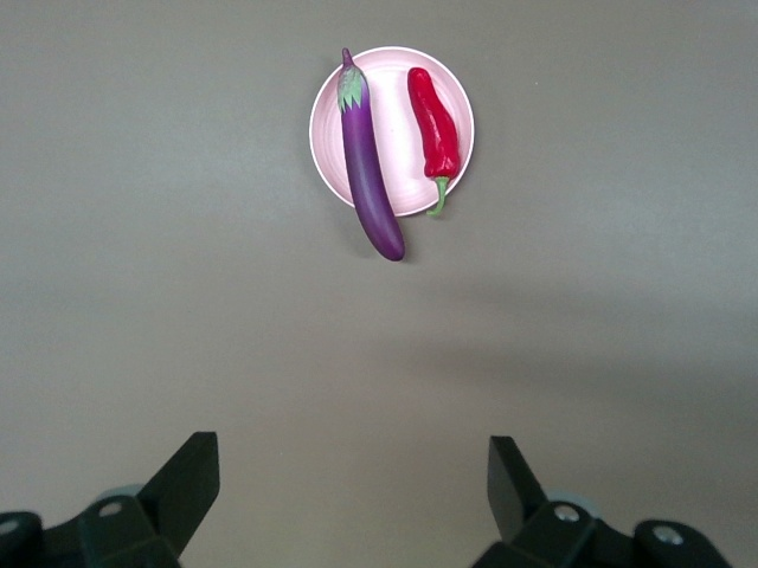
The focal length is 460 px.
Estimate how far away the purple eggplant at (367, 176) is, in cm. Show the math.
Real size ≈ 23.1 cm
Opposite edges: (342, 64), (386, 257)
Size in pixels = sqrt((386 - 342)^2 + (257 - 64)^2) = 198 px
Depth = focal length * real size / size in pixels = 460 * 23.1 / 198 = 53.7 cm
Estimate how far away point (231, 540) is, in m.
0.66
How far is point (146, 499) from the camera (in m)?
0.11
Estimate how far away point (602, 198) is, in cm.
57.6
